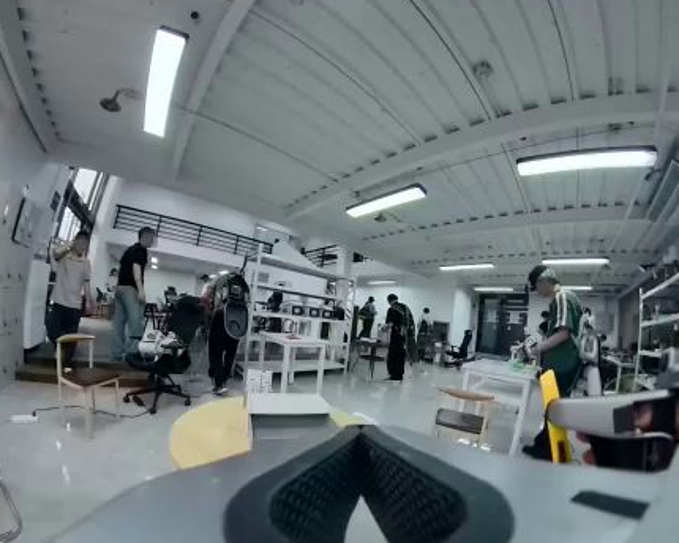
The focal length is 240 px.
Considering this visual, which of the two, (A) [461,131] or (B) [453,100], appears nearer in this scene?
(B) [453,100]

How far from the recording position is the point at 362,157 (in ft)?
8.880

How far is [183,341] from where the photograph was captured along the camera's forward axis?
7.082 feet

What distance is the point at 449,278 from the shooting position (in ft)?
16.371

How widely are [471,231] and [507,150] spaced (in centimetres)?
182.1

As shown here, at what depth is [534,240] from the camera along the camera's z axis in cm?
377.8

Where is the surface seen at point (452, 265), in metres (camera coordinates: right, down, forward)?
(2.468, -0.168, 4.934)

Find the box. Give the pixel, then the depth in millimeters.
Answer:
(288, 408), 635 millimeters

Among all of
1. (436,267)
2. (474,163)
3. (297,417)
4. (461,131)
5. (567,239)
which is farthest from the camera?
(436,267)

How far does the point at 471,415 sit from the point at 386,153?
8.955 ft

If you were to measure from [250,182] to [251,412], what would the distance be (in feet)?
11.868

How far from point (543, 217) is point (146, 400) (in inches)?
219.88

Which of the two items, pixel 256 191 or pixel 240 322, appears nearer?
pixel 240 322

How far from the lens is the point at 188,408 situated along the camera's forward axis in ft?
6.383

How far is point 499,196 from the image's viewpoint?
2877 millimetres

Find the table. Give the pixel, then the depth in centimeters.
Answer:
[210,436], 49.6 centimeters

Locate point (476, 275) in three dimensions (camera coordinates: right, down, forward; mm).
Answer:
(3220, 22, 5160)

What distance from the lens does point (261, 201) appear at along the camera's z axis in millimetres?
4062

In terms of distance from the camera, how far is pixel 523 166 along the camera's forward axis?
175.4cm
